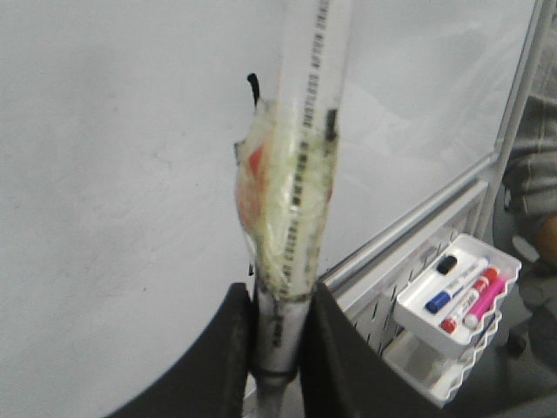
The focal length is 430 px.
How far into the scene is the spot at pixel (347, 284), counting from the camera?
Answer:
34 centimeters
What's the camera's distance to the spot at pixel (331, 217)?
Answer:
28 centimeters
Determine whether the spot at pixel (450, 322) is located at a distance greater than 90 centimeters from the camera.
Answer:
no
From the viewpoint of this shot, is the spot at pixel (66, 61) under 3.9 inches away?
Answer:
no
